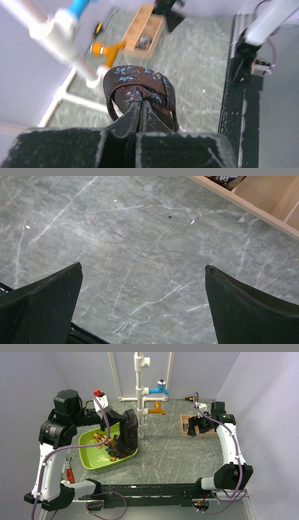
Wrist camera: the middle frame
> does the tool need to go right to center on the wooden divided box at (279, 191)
Yes
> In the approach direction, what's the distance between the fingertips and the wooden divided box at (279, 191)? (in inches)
I'd say 6.7 inches.
